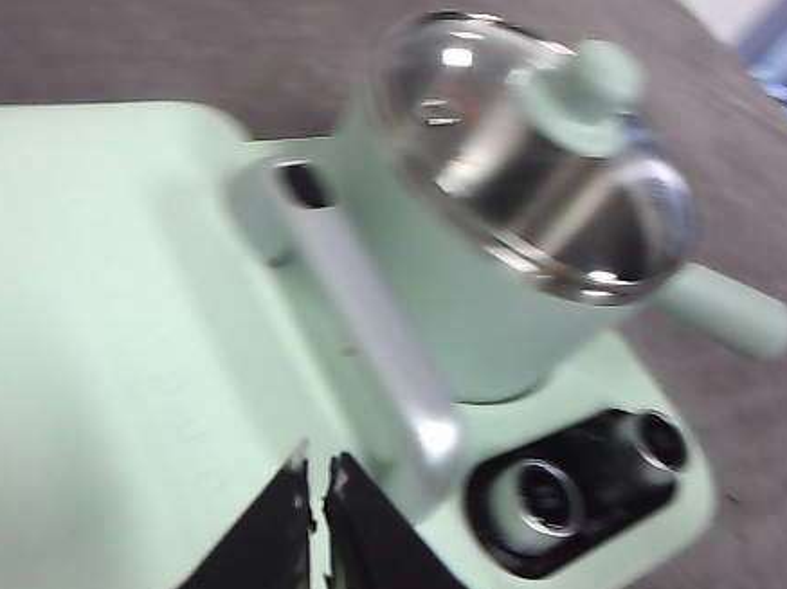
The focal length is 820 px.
### Where does the flat cover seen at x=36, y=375 sit, left or right, with respect to the gripper? Use a full sentence.
To line up with the flat cover, the gripper must shift left.

### What is the forward (approach-axis) distance from the jaw tips to the flat cover? Round it. Use a full sentence.
The forward distance from the fingertips along the approach axis to the flat cover is 5 inches.

